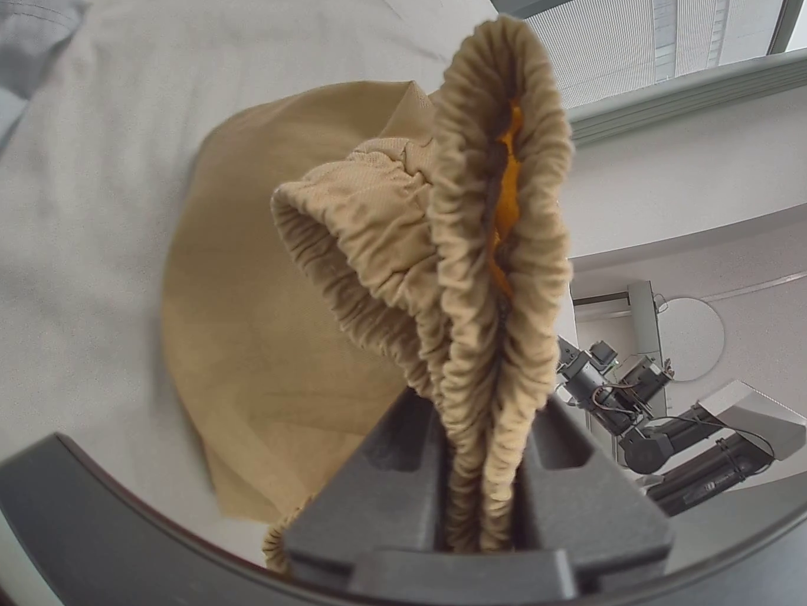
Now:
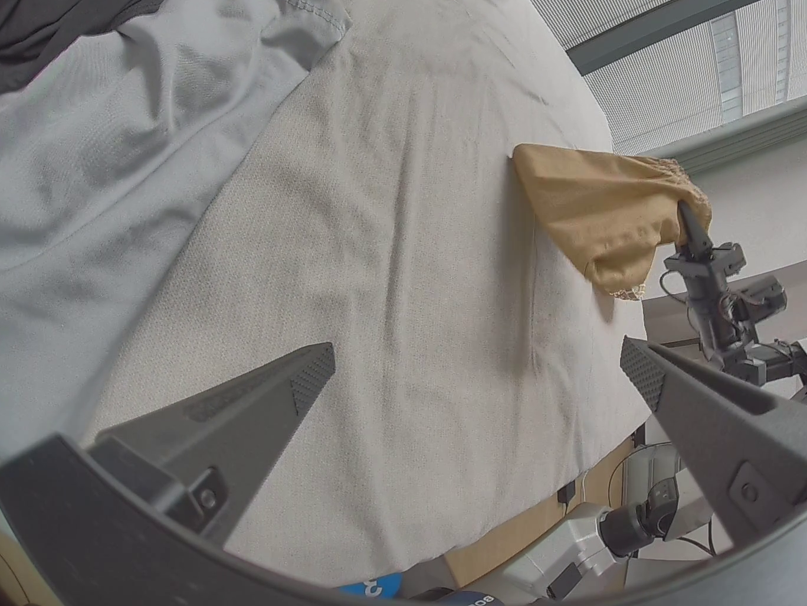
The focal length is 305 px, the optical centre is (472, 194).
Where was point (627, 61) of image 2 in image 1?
[558, 12]
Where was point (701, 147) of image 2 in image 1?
[635, 104]
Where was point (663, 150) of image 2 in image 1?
[592, 107]
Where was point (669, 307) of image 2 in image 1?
[599, 263]
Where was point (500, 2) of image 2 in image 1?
out of view
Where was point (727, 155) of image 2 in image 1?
[659, 115]
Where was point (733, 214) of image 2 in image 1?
[663, 174]
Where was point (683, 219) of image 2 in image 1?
moved
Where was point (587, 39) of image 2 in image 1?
out of view
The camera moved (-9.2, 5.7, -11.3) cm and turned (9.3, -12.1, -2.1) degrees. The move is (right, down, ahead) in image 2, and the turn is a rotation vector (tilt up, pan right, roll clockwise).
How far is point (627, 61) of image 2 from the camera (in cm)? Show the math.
Match in image 1: (558, 12)
Lens distortion: too large to triangulate
Depth ≈ 131.5 cm
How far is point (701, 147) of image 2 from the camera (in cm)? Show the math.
Match in image 1: (635, 104)
Lens distortion: too large to triangulate
Depth ≈ 156.4 cm
